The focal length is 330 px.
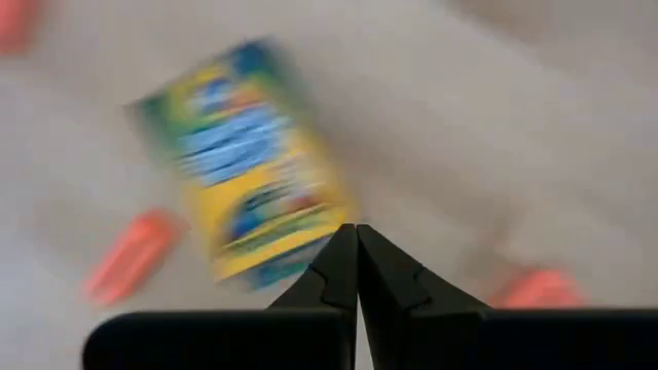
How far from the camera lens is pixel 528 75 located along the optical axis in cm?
16.7

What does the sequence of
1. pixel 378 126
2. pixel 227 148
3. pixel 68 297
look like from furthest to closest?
1. pixel 68 297
2. pixel 378 126
3. pixel 227 148

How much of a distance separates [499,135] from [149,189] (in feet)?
0.63

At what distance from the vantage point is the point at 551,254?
0.18m

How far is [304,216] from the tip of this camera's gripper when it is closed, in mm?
50

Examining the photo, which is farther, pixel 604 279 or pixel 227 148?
pixel 604 279

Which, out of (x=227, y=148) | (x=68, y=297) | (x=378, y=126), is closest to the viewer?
(x=227, y=148)

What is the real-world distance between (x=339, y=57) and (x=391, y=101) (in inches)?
1.38

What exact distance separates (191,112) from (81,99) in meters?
0.08

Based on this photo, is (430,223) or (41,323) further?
(41,323)

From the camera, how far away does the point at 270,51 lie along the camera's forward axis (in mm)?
175

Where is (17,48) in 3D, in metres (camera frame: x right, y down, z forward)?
(-0.172, -0.076, 0.185)

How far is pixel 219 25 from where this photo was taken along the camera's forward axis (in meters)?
0.17

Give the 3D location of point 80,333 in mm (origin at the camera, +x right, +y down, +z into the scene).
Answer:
(-152, 92, 204)

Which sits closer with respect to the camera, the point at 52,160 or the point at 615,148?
the point at 615,148

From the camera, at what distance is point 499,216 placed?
0.18 m

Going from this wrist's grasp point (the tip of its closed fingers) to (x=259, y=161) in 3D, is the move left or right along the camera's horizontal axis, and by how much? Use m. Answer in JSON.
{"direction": "left", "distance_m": 0.042}

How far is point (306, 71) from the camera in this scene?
175mm

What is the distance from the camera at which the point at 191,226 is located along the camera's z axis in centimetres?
19.0

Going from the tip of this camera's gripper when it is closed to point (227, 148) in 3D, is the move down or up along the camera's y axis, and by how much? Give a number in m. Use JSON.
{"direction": "up", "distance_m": 0.035}

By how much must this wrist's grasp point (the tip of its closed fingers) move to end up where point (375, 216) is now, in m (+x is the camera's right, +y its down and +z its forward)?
(0.016, -0.001, 0.072)

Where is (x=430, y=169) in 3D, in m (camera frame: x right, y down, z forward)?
(0.054, -0.008, 0.176)

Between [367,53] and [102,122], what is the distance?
0.15m

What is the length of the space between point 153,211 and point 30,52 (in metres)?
0.11

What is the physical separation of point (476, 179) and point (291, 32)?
12.4 centimetres

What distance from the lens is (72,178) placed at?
7.55 inches

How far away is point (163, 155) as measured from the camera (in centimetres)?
18.6
